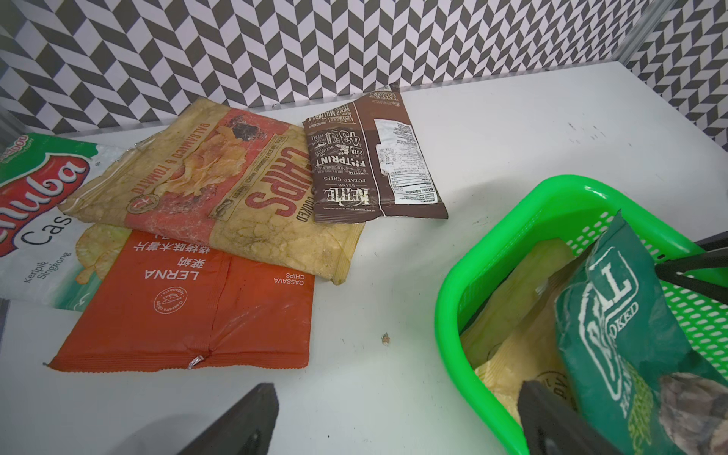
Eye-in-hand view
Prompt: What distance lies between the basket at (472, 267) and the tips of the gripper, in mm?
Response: 144 millimeters

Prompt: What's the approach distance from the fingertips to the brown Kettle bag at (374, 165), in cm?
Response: 27.4 centimeters

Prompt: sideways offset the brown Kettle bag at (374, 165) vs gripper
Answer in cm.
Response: left: 1.0 centimeters

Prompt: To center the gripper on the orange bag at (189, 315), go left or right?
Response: left

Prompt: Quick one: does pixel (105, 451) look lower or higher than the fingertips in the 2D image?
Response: lower

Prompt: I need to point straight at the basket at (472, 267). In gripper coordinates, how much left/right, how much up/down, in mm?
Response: right: 75 millimeters, down: 28 millimeters

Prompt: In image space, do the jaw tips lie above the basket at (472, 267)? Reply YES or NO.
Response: NO

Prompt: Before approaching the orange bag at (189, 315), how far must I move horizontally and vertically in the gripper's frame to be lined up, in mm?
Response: left: 177 millimeters, down: 73 millimeters

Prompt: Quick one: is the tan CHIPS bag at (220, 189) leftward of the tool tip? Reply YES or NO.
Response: YES

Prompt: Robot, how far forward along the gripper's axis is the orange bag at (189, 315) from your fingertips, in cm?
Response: 11.6 centimeters

